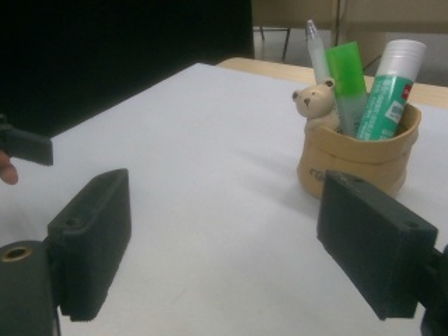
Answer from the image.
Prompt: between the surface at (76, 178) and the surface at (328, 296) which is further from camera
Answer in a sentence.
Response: That's the surface at (76, 178).

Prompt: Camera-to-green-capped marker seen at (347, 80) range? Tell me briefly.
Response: About 24.9 cm.

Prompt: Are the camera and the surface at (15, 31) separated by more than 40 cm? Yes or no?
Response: yes

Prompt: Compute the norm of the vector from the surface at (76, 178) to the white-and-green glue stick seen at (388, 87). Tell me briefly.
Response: roughly 34.1 cm

